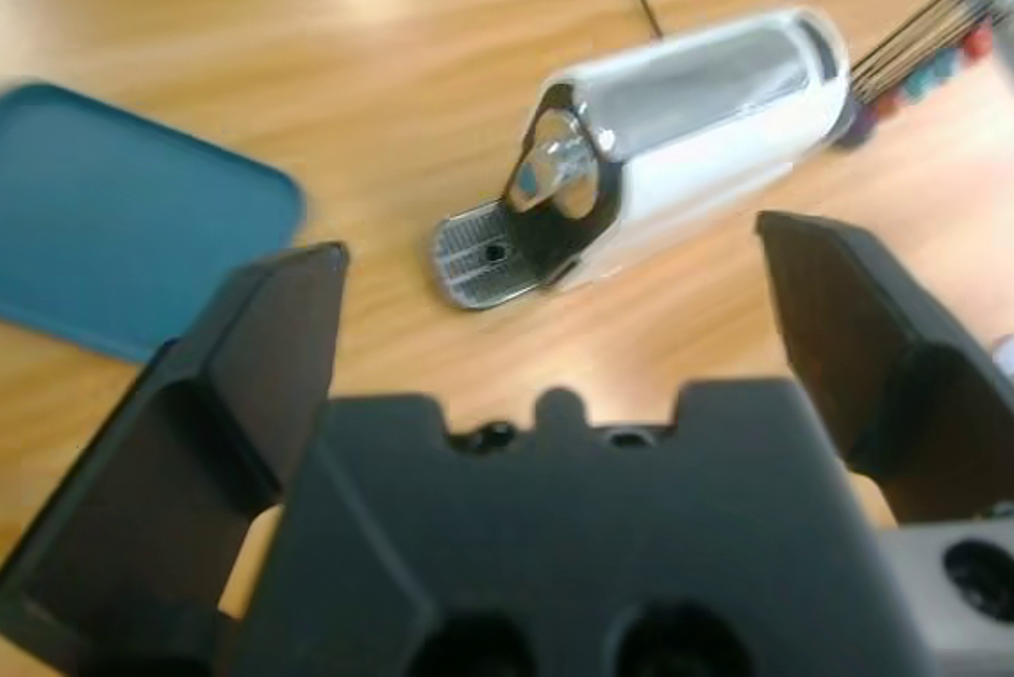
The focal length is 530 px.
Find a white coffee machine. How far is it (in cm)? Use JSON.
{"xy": [697, 134], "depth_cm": 29.9}
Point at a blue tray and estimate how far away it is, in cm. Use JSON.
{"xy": [106, 231], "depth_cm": 38.1}
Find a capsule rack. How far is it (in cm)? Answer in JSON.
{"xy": [922, 52], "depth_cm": 55.2}
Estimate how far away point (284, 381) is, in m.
0.094
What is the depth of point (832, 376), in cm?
9.3
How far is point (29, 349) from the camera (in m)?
0.348
